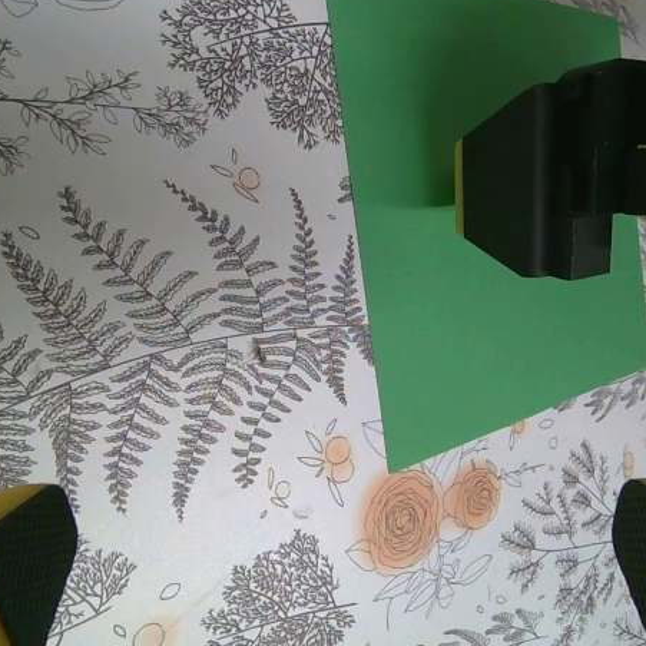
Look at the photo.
Question: Q: lateral offset of the green paper sheet at pixel column 480, row 345 from the end effector's fingertips. Give it in centimetres.
Answer: right 6.2 cm

Question: Give the depth of the green paper sheet at pixel column 480, row 345 relative to the camera. Give it in centimetres.
Answer: 24.2 cm

